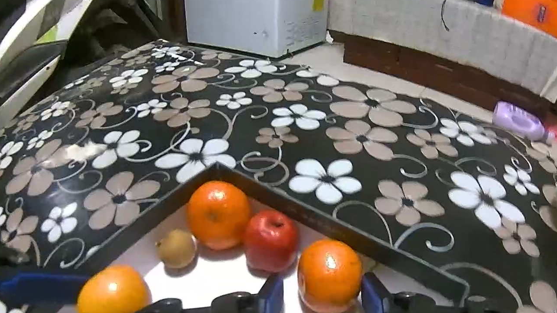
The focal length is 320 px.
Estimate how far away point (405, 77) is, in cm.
160.2
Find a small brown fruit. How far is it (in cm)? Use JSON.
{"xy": [176, 249], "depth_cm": 18.2}
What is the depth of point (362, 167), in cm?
28.4
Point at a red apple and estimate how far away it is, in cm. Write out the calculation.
Pixel: (270, 239)
Endpoints: (244, 241), (298, 241)
Size in the image = 298 − 244 = 54 px
Physical size ≈ 3.1 cm
Distance from the camera = focal length × physical size / size in the image = 320 × 3.1 / 54 = 18.4 cm
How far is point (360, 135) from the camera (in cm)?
32.3
